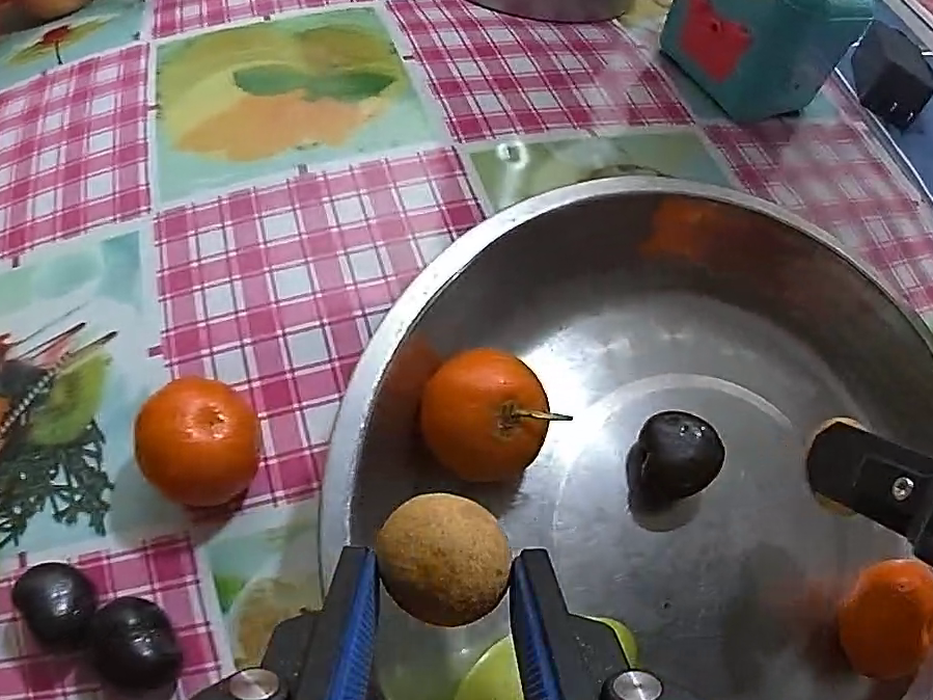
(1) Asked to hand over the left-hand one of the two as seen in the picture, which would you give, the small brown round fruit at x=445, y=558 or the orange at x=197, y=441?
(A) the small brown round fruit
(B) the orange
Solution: (B) the orange
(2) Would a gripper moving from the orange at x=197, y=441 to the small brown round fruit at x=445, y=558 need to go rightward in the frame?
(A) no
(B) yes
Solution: (B) yes
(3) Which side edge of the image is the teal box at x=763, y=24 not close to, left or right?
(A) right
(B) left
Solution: (B) left
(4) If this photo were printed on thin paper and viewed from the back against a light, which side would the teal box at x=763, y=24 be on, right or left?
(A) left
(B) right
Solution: (A) left
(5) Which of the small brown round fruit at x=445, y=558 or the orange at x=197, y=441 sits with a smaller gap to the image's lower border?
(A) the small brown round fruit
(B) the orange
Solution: (A) the small brown round fruit
